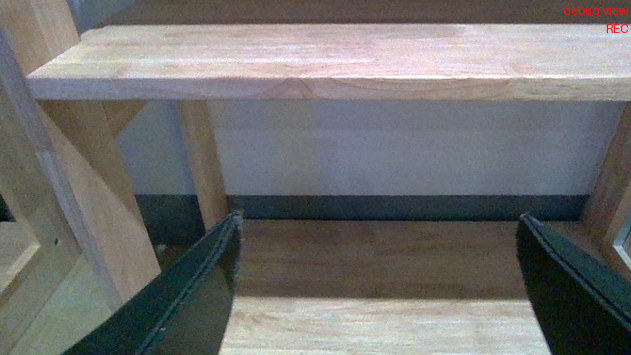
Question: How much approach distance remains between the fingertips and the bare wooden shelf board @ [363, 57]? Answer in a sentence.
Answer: It's 0.210 m.

